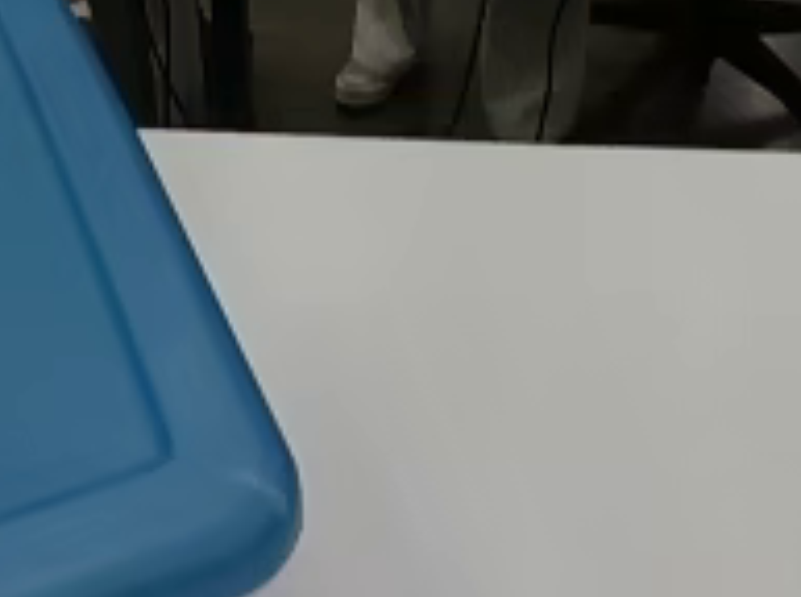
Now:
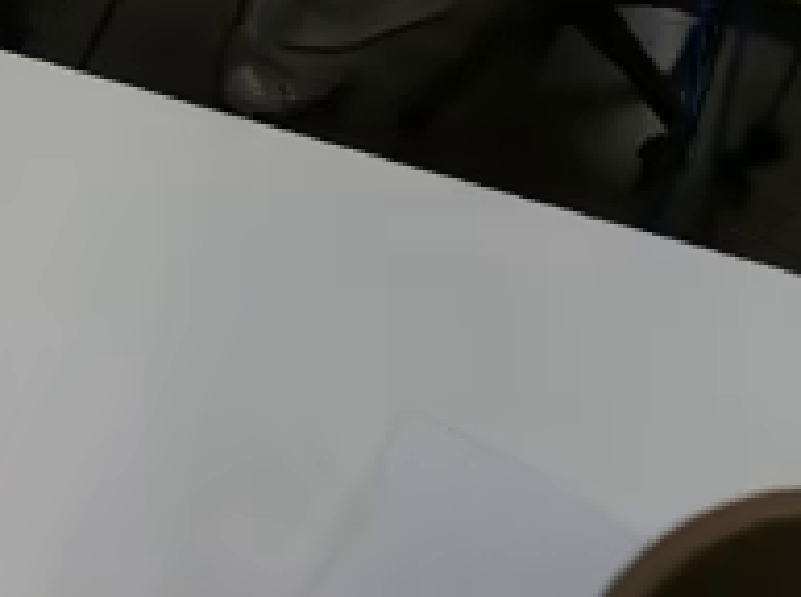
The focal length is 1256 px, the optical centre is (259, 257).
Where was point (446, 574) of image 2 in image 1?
out of view
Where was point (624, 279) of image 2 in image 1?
out of view
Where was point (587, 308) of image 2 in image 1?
out of view
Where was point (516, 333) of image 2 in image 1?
out of view
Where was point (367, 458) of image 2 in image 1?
out of view
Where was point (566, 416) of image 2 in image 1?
out of view
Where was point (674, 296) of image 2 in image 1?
out of view
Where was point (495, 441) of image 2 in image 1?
out of view
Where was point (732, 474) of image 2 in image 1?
out of view
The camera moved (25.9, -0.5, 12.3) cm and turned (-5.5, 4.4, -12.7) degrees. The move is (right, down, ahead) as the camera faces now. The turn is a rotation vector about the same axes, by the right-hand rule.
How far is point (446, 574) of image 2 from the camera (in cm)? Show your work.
Same point in image 1: out of view, so can't triangulate
Depth by eye ≈ 48.7 cm
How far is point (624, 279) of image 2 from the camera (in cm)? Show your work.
Same point in image 1: out of view, so can't triangulate
Depth by eye ≈ 61.3 cm
